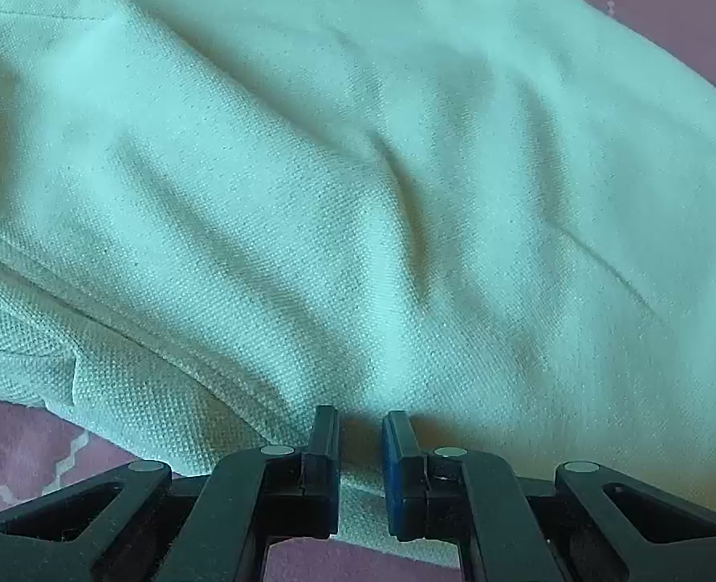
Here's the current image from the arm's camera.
(1) Find the distance between pixel column 402, row 34 and the camera. Use cm.
Solution: About 25.4 cm.
(2) In this picture, how far from the camera is pixel column 400, row 165 in cm?
Solution: About 20.9 cm.
(3) Does pixel column 600, row 511 fall at a range of less than 13 cm from the camera?
Solution: Yes.
